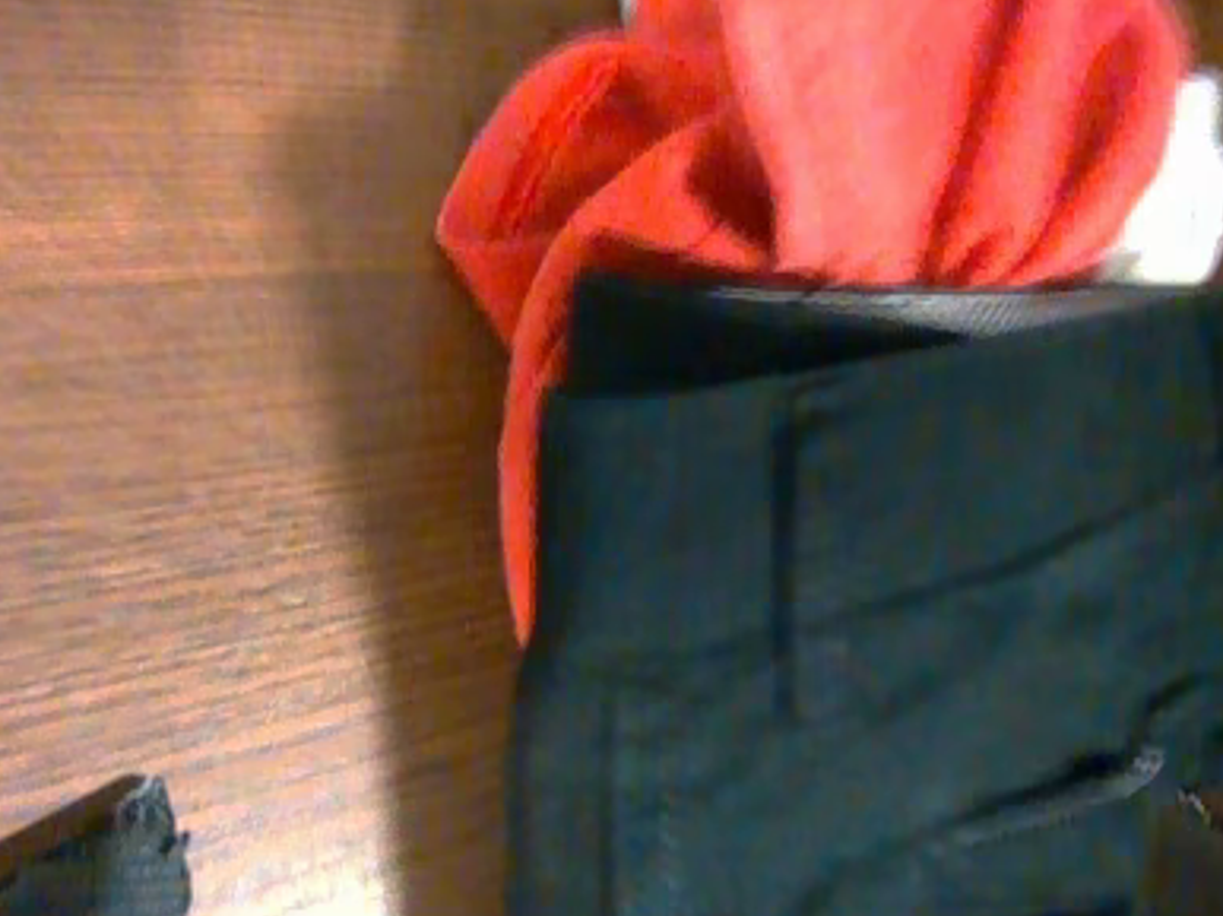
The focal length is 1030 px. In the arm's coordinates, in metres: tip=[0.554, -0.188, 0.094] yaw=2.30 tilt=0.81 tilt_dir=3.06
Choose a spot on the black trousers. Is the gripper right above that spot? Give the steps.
Black trousers: at (898, 654)
Spot straight below the gripper: (292, 704)
Gap right in the picture ~ 0.099 m
Gap up in the picture ~ 0.008 m
Picture right, in the arm's axes = (cos(yaw), sin(yaw)) = (cos(2.30), sin(2.30)) = (-0.666, 0.746)
Picture up, in the arm's axes = (-sin(yaw), cos(yaw)) = (-0.746, -0.666)
Move = gap right * picture right + gap up * picture up = 0.099 * (-0.666, 0.746) + 0.008 * (-0.746, -0.666) = (-0.072, 0.069) m
Goal = tip + move = (0.554, -0.188) + (-0.072, 0.069) = (0.482, -0.119) m
Distance to move = sqrt((-0.072)**2 + 0.069**2) = 0.100 m
Lined up (within 0.02 m)? 0.100 >= 0.02, so no
